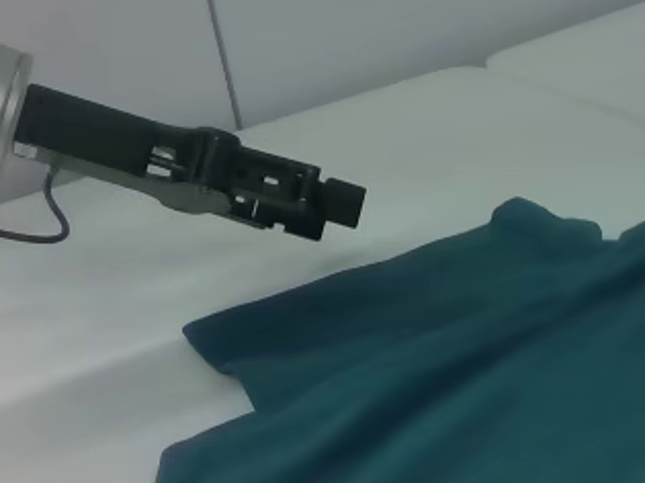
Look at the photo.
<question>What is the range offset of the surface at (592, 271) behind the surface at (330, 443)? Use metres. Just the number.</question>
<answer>0.083</answer>
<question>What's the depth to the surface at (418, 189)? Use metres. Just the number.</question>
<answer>0.703</answer>
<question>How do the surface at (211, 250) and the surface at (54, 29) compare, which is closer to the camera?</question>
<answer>surface at (211, 250)</answer>
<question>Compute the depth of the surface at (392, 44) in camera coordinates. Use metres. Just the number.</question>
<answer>0.930</answer>
